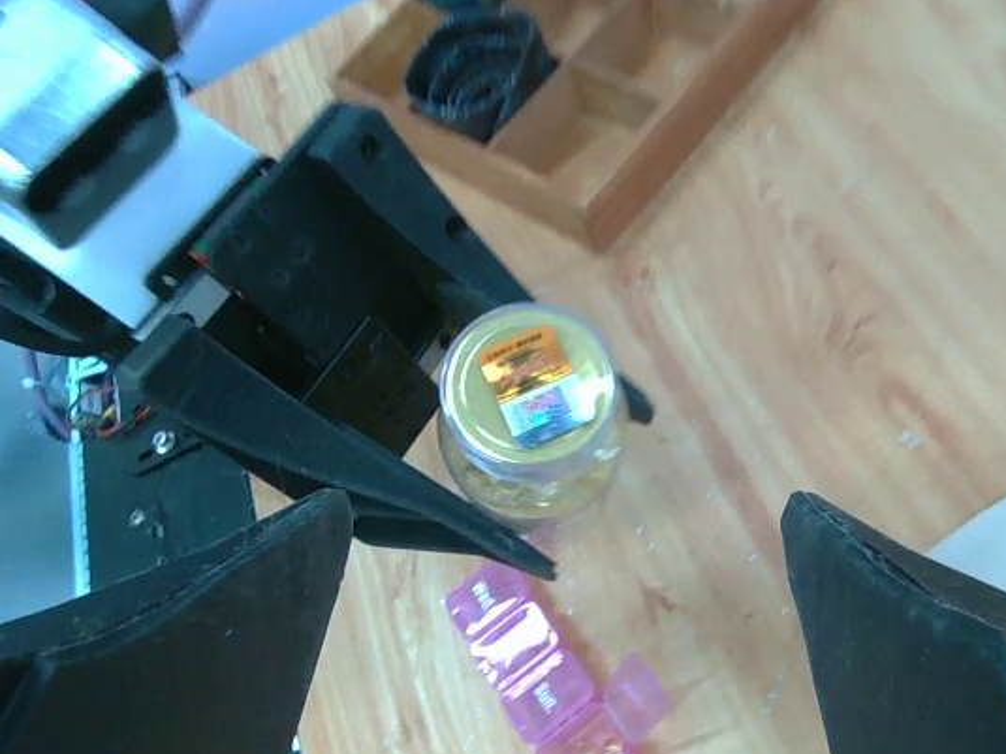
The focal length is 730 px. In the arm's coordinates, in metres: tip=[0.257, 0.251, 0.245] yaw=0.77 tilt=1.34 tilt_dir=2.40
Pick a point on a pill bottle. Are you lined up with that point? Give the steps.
Pill bottle: at (533, 420)
Where the gripper would land if it went straight down: (686, 667)
Gap right in the image ≈ -0.008 m
Gap up in the image ≈ 0.022 m
Image right, in the arm's axes = (cos(yaw), sin(yaw)) = (cos(0.77), sin(0.77)) = (0.718, 0.696)
Image up, in the arm's axes = (-sin(yaw), cos(yaw)) = (-0.696, 0.718)
Move = gap right × image right + gap up × image up = -0.008 × (0.718, 0.696) + 0.022 × (-0.696, 0.718) = (-0.021, 0.010) m
New position = tip + move = (0.257, 0.251) + (-0.021, 0.010) = (0.236, 0.261) m
Distance to move = √((-0.021)² + 0.010²) = 0.023 m
Lined up (within 0.02 m)? 0.023 ≥ 0.02, so no
